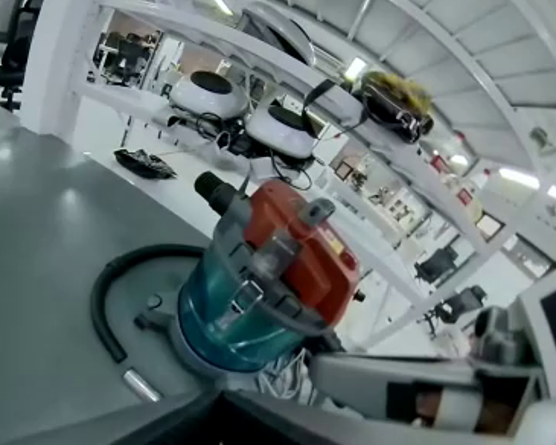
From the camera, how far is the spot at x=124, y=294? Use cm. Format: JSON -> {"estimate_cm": 48.0}
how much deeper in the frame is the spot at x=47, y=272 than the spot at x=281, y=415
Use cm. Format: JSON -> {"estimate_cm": 31.2}
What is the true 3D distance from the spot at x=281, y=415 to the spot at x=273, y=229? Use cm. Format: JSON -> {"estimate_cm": 30.1}
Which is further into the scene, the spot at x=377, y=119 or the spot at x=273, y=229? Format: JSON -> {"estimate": "spot at x=377, y=119"}
